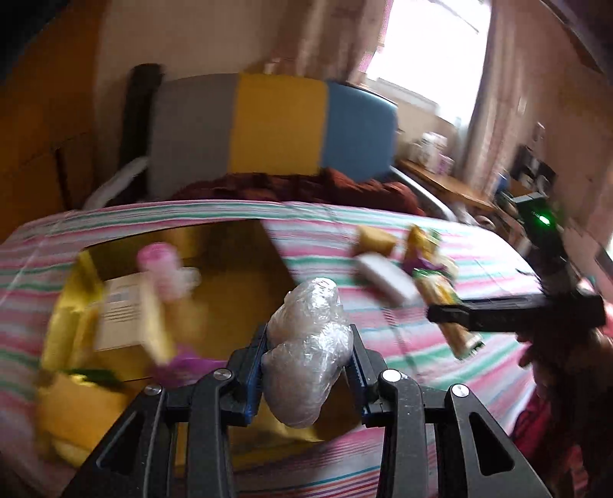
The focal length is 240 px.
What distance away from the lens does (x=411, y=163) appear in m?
1.23

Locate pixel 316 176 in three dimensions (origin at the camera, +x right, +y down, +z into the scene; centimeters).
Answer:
(4.6, -36.5, 88.6)

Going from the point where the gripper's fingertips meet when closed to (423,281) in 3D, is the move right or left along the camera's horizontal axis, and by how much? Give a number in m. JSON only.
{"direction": "right", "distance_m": 0.121}

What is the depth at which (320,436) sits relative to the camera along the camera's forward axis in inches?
6.56

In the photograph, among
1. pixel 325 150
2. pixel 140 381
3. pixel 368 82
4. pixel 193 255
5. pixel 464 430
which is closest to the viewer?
pixel 464 430

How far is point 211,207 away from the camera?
43.5cm

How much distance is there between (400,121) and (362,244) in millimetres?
1299

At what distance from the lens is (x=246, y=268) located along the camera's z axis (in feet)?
1.04

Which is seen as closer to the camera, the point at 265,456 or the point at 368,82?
the point at 265,456

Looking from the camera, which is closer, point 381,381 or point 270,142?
point 381,381

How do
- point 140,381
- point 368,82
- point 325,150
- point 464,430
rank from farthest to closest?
point 368,82
point 325,150
point 140,381
point 464,430

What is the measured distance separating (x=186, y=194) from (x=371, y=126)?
854mm

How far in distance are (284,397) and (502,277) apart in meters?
0.64

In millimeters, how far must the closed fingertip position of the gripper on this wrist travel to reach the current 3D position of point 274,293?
164

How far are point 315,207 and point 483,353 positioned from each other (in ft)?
1.41

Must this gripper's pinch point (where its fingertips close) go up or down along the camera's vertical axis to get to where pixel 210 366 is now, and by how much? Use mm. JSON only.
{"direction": "down", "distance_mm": 45}

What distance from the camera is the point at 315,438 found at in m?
0.17

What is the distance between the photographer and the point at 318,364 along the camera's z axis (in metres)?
0.08

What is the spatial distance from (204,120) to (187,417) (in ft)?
3.38

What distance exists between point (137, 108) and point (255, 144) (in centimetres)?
63.4

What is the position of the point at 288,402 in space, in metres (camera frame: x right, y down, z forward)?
(-0.006, 0.052, 0.080)

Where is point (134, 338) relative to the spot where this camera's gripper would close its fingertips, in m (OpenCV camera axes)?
(-0.138, 0.022, 0.016)

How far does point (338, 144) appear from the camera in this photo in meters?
0.93

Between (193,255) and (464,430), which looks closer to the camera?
(464,430)

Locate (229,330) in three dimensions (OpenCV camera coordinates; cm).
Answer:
(-8.2, 6.7, 23.8)

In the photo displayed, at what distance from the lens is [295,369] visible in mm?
82

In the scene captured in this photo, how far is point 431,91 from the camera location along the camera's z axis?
1.10 m
